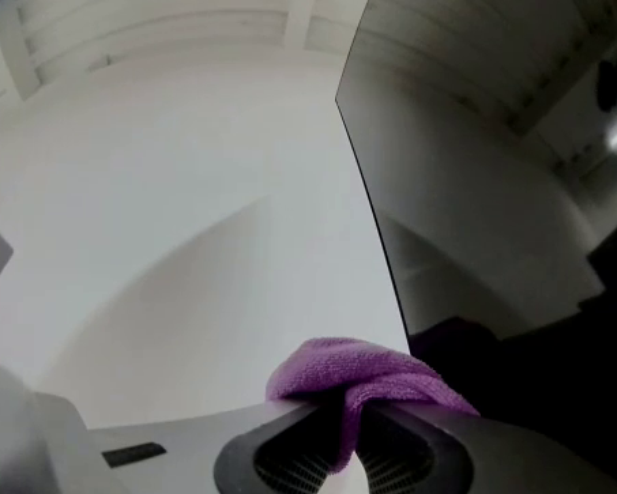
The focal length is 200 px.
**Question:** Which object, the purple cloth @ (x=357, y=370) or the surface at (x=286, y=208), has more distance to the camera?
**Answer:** surface at (x=286, y=208)

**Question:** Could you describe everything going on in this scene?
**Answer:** A gripper at the bottom of the view holds a purple cloth up against a dark, glossy panel that reflects the room. Behind it is a plain white wall with a curved shadow on it, and a pale ceiling with beams runs along the top.

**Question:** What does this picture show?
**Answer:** It shows a gripper holding a purple cloth next to a dark reflective surface, with a white wall and beamed ceiling beyond.

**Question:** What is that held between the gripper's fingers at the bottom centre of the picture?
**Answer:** A purple cloth

